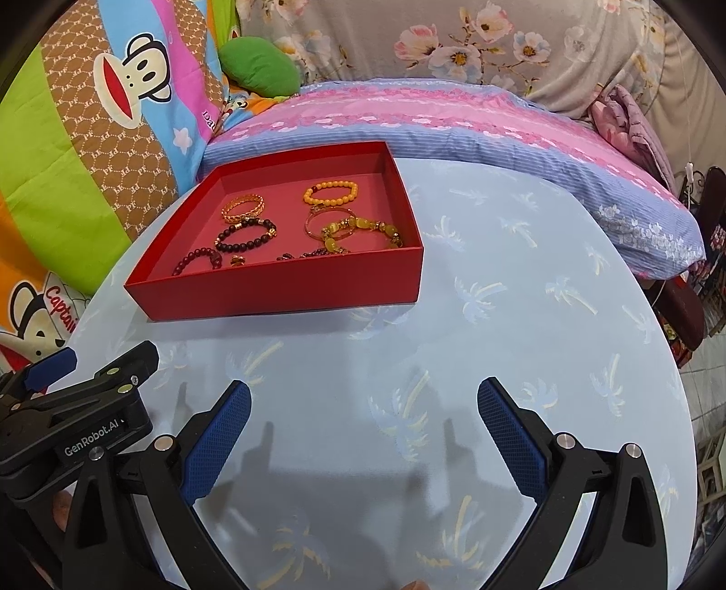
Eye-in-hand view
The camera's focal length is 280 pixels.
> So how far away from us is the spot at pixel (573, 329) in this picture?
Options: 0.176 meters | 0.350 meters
0.176 meters
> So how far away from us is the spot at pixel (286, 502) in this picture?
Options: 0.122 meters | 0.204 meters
0.122 meters
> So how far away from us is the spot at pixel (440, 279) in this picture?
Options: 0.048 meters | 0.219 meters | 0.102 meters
0.219 meters
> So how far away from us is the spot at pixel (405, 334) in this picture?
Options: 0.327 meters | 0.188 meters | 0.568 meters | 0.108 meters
0.188 meters
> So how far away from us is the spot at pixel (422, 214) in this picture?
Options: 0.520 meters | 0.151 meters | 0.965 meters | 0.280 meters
0.280 meters
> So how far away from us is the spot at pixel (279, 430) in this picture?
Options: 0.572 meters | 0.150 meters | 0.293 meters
0.150 meters
